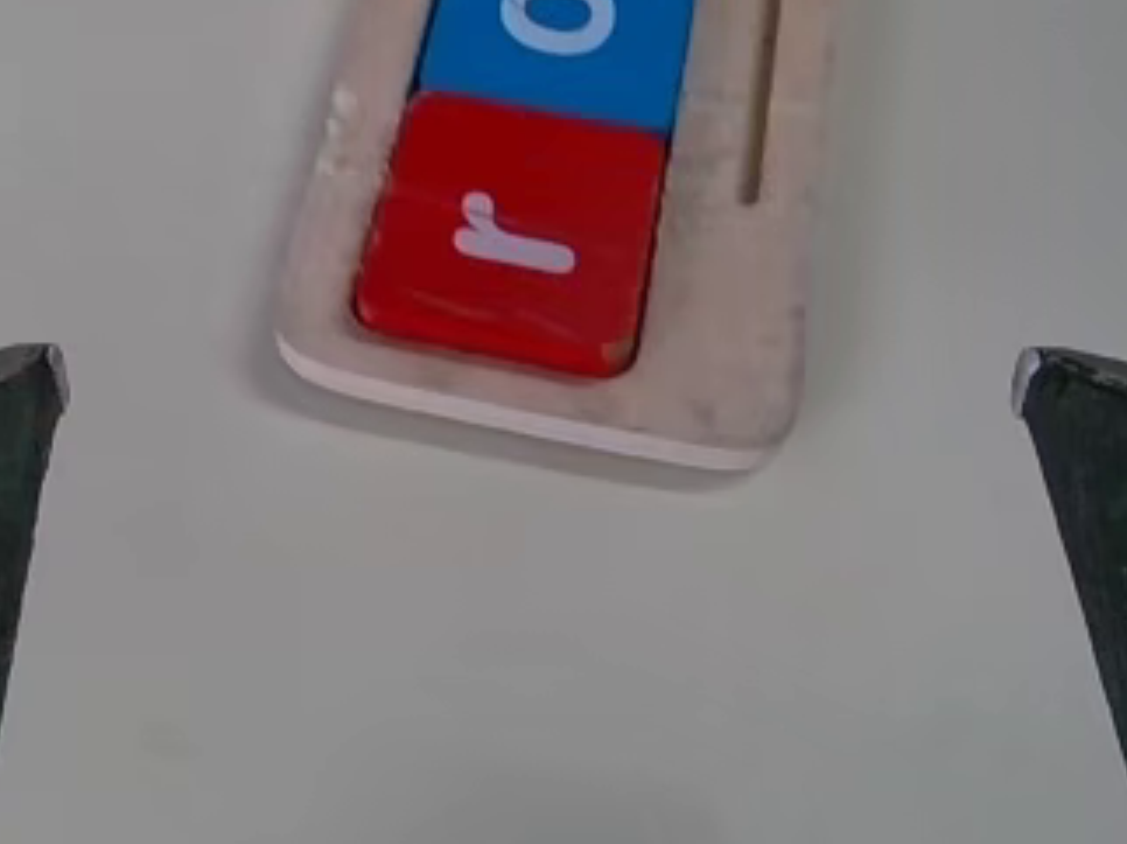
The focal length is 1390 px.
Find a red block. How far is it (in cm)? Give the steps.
Position in the image: (509, 243)
Endpoints: (381, 209), (649, 260)
Apparent span = √((649 - 381)² + (260 - 209)²) = 273 px
Real span ≈ 3.1 cm
Distance = focal length × real span / apparent span = 1390 × 3.1 / 273 = 15.8 cm
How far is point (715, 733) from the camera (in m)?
0.139
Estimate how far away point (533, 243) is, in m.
0.157
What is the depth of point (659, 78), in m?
0.168
